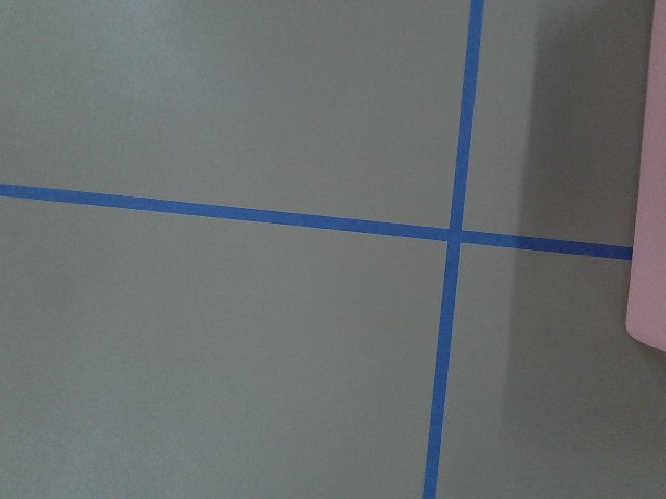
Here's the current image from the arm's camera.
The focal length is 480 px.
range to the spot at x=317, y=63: 38.7 centimeters
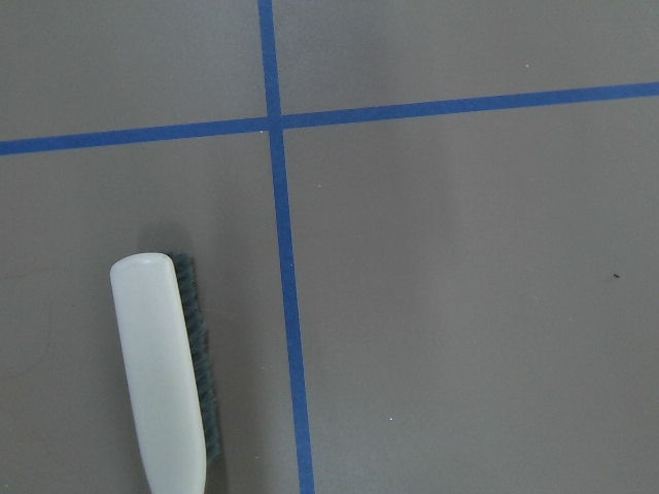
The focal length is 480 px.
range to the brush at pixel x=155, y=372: 29.3 centimeters
